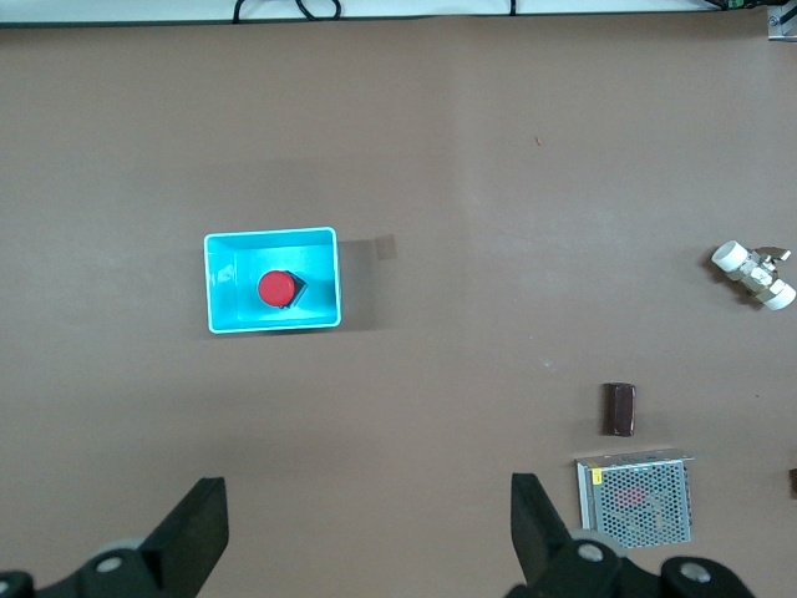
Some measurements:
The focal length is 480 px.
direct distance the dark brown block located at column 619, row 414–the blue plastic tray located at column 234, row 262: 19.9 inches.
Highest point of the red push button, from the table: 3.0 inches.
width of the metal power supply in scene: 5.2 inches.
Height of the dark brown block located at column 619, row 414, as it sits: 0.8 inches.
